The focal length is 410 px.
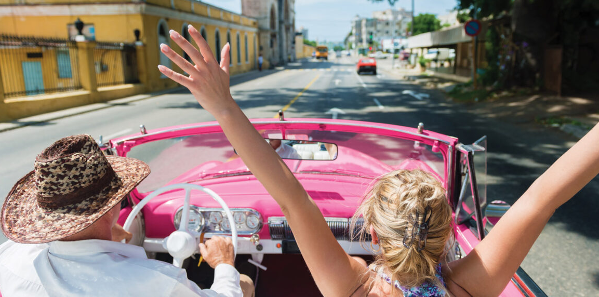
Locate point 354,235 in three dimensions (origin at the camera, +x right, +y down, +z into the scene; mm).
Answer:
(336, 539, 2535)

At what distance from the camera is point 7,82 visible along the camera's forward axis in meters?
21.1

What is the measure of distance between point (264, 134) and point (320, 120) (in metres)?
0.39

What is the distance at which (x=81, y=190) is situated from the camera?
1.52m

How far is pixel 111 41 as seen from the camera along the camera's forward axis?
77.5 ft

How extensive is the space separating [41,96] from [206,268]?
15264mm

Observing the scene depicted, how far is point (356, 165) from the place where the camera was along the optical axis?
3089 mm

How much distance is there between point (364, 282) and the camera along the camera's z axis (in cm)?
141

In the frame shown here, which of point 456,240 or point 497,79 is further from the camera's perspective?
point 497,79

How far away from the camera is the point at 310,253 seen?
126 centimetres

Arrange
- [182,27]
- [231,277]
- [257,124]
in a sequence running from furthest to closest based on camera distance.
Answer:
[182,27] > [257,124] > [231,277]

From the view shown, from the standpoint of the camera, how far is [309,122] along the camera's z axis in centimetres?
281

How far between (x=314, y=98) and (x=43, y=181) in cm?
1700

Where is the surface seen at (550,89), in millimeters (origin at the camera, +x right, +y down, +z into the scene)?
(9655, -2264, 15687)

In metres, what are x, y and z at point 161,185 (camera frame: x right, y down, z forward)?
(-1.04, 0.28, 3.15)

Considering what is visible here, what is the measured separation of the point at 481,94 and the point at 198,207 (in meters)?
16.5

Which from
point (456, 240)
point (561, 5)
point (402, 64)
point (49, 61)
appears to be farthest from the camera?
point (402, 64)

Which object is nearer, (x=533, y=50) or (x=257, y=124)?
(x=257, y=124)

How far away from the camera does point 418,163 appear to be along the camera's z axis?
284 cm

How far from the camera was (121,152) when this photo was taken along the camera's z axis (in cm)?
275

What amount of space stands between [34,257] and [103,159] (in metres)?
0.42

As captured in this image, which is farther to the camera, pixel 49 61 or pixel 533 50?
pixel 49 61

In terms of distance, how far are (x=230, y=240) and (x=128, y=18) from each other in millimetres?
24457
